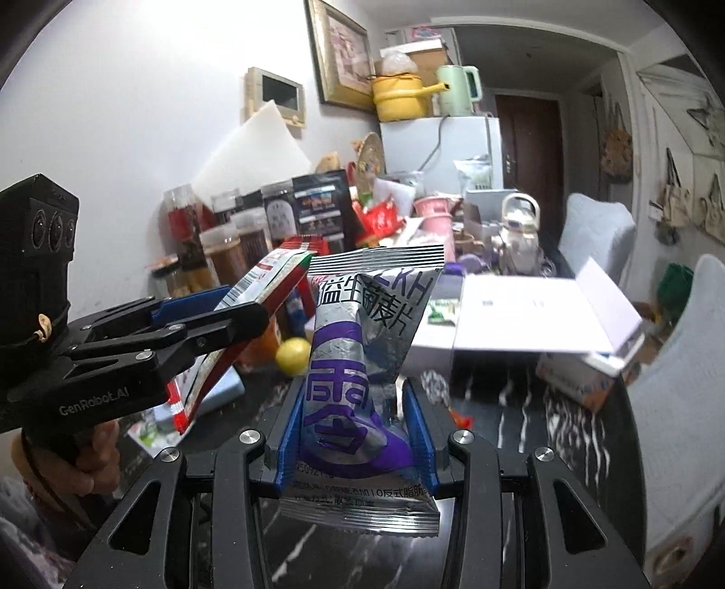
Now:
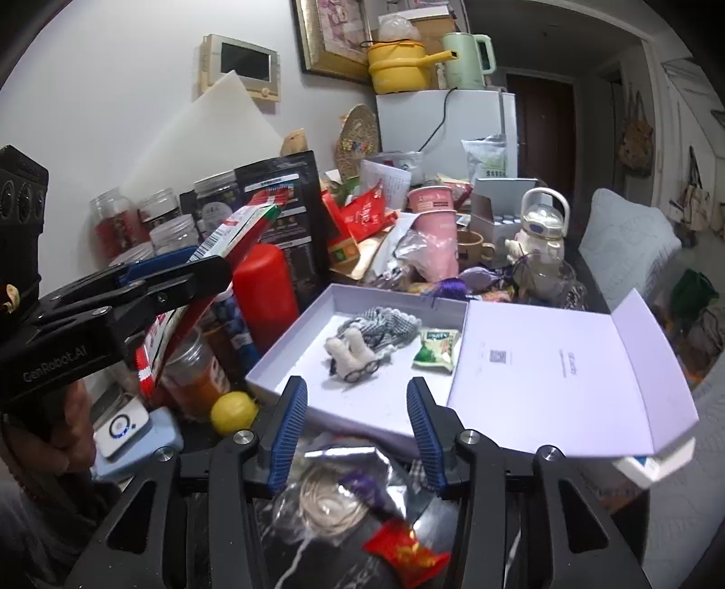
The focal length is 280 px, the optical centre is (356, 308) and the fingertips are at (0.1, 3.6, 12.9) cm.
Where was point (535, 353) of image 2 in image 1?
[515, 302]
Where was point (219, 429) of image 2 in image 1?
[284, 366]
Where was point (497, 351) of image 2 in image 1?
[487, 301]
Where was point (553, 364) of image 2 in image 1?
[530, 309]
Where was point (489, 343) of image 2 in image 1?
[480, 298]
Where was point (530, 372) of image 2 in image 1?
[513, 314]
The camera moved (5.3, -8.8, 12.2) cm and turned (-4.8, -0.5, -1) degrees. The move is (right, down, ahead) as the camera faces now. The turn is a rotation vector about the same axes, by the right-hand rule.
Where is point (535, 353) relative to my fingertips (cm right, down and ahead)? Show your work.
In image 1: (515, 302)
Lens distortion: too large to triangulate
Depth by eye ≈ 25.7 cm
Right of the camera ≈ 19.5 cm
Down from the camera ≈ 4.9 cm
From the fingertips = (right, down, depth) − fingertips = (19.5, 4.9, 25.7) − (0.1, 3.6, 12.9) = (19.4, 1.3, 12.8) cm
If I closed now, would that point be between the fingertips? no
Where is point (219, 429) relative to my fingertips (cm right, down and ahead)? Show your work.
In image 1: (284, 366)
Lens distortion: too large to triangulate
Depth by eye ≈ 26.6 cm
Right of the camera ≈ -15.4 cm
Down from the camera ≈ 13.5 cm
From the fingertips = (right, down, depth) − fingertips = (-15.4, 13.5, 26.6) − (0.1, 3.6, 12.9) = (-15.5, 9.9, 13.7) cm
If I closed now, would that point be between the fingertips? no
